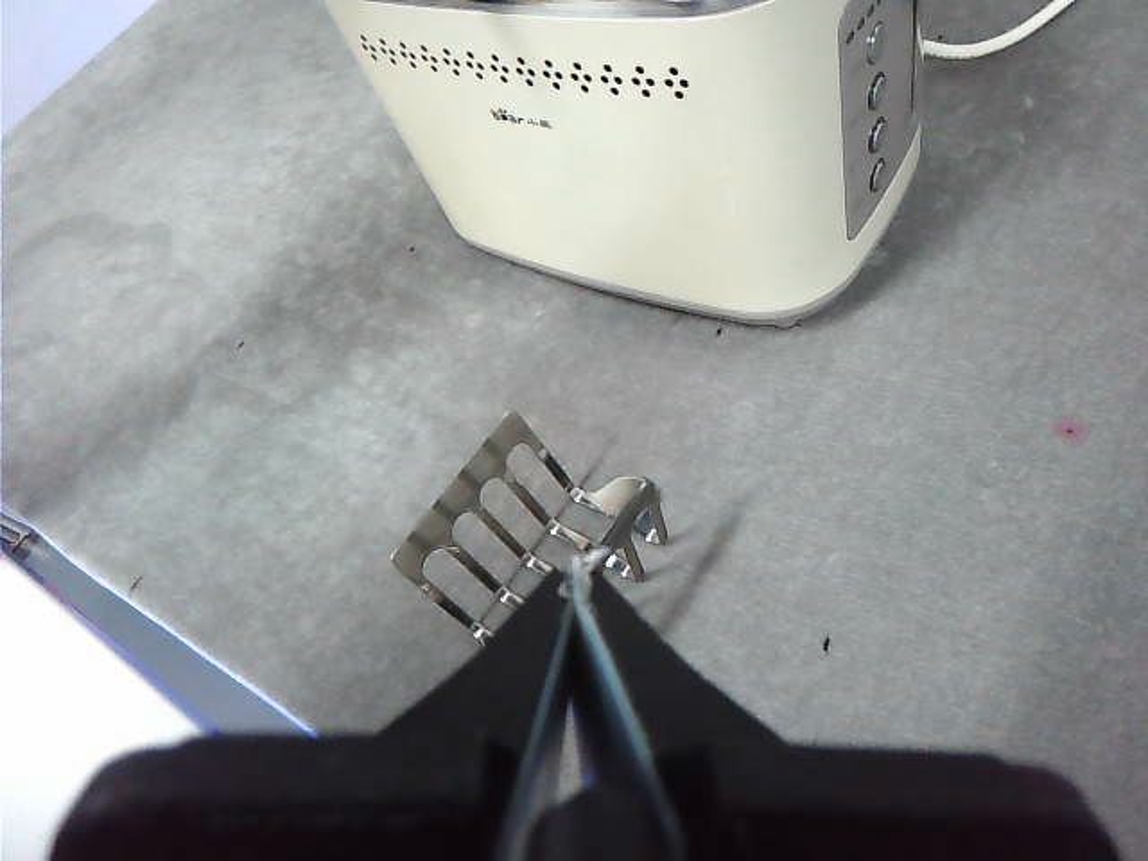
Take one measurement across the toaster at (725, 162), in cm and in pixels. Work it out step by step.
True size ≈ 24.6 cm
Edge pixels: (417, 162), (917, 162)
Size in the image = 917 − 417 = 500 px
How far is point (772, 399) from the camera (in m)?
0.375
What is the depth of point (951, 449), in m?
0.337
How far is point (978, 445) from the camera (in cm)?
33.5
